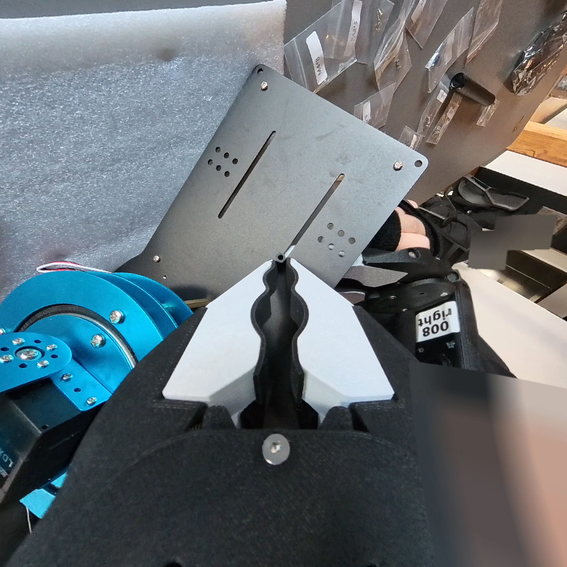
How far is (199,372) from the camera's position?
0.231ft

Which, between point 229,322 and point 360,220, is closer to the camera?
point 229,322

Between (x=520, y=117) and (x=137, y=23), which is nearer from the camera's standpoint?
(x=137, y=23)

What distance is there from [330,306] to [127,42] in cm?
16.3

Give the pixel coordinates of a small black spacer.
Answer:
[280, 257]

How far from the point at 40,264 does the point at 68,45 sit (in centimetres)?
12.0

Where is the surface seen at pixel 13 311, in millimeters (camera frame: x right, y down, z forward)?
(-132, 14, 116)

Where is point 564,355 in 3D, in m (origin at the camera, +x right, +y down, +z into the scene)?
(2.611, 0.670, 2.208)

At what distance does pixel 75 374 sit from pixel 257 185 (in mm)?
140

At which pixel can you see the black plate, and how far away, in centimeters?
(294, 172), 15.5 centimeters

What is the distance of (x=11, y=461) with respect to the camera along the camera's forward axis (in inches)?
3.15

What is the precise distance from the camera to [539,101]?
22.82 inches

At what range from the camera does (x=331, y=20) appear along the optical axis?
0.173 meters

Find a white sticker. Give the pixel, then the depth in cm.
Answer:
[437,327], 20.2 cm

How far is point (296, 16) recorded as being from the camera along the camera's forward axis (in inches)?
6.30

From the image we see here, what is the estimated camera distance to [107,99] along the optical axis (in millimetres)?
126

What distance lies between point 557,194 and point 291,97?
5627 mm

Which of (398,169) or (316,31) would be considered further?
(316,31)

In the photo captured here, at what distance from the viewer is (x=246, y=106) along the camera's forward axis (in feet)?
0.532

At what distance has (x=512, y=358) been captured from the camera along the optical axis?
217.4cm
